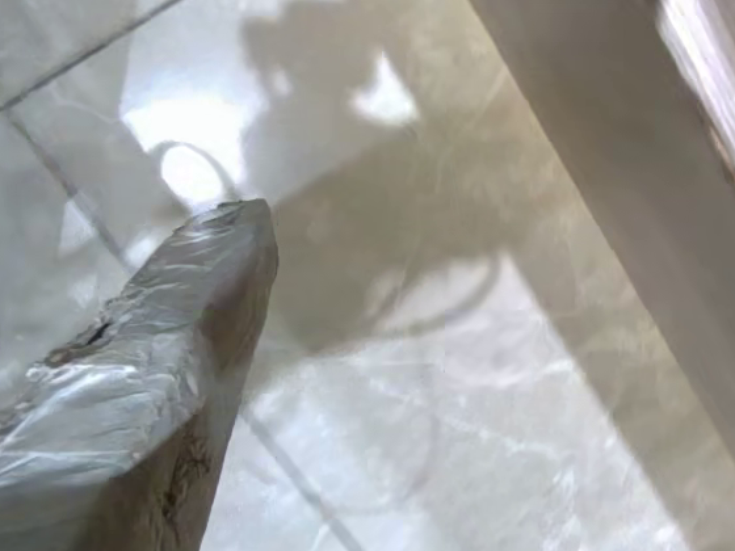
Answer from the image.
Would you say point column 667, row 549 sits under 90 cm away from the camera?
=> yep
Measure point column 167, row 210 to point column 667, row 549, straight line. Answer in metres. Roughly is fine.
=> 0.42 m
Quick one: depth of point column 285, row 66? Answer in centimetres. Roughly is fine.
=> 52 cm
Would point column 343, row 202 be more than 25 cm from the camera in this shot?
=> yep
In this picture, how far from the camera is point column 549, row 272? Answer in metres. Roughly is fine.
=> 0.54 m
